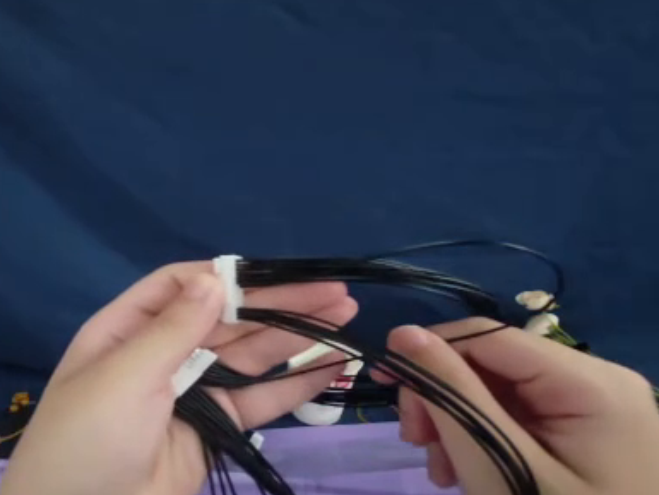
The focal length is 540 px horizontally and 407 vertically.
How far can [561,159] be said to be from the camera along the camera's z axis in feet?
1.75

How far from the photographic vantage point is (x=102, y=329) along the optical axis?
18.1 cm

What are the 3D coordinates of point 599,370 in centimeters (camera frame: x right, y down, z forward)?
(7.4, 4.6, 17.5)

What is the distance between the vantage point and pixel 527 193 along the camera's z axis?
1.806 ft

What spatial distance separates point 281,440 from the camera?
1.553 ft

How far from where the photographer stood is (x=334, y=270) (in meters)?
0.19

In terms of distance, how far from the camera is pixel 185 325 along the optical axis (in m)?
0.17

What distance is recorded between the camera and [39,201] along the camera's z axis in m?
0.47

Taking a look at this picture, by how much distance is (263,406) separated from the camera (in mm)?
194

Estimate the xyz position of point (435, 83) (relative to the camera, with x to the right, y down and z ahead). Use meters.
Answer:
(0.085, -0.184, 0.476)

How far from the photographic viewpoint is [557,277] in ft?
1.98

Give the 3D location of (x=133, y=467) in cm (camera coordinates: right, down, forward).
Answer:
(-5.9, 8.8, 15.8)
